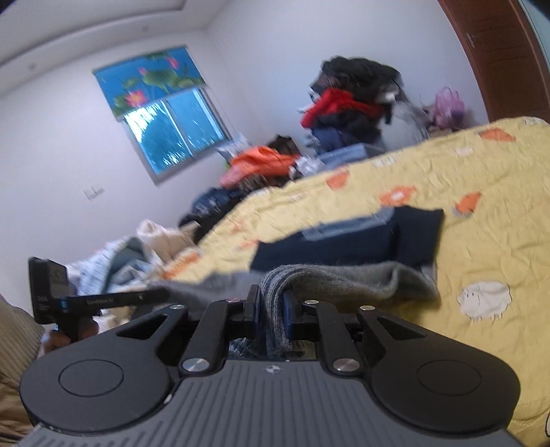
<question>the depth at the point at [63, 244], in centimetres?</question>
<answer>I'd say 169.1 cm.</answer>
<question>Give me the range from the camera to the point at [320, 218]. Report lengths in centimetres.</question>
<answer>It's 67.9 cm away.</answer>
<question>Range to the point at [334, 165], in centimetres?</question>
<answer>Depth: 114.3 cm.</answer>
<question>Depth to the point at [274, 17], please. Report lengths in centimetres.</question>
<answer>It's about 218.1 cm away.</answer>
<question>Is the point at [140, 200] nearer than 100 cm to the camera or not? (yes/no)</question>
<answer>no</answer>
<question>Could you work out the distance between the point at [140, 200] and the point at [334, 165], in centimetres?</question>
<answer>That's roughly 189.2 cm.</answer>
